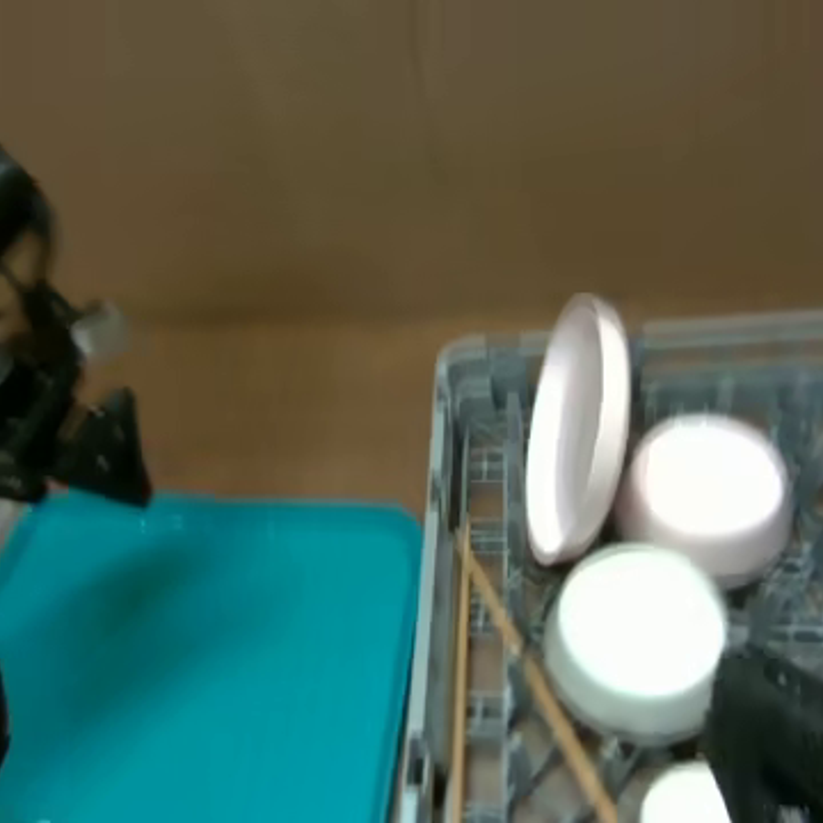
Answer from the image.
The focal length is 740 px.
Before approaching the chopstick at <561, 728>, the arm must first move 12.8 cm right and 30.4 cm down.
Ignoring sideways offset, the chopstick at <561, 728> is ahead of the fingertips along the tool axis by 26.8 cm.
